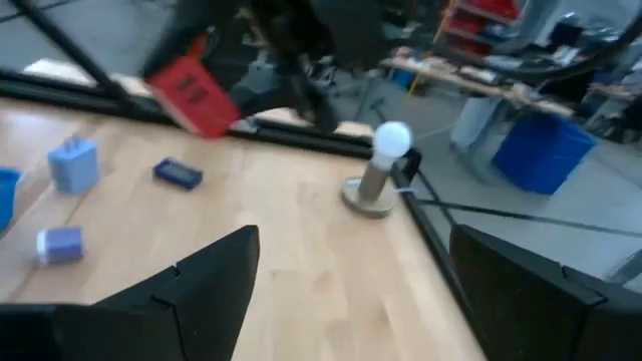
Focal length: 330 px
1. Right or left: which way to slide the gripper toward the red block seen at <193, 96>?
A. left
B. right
A.
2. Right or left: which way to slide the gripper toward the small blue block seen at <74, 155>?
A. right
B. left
B.
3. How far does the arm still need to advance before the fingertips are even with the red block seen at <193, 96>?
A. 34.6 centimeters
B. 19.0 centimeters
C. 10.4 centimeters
C.
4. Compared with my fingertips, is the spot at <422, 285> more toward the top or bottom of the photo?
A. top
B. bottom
B.
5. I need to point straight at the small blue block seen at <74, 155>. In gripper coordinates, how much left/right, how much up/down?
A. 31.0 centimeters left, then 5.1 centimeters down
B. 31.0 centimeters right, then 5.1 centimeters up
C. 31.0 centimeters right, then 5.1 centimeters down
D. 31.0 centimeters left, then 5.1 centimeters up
A.
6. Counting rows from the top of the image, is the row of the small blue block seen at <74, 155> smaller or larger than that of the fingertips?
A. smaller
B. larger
A.
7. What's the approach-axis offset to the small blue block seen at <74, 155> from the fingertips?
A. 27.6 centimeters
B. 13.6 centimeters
A.
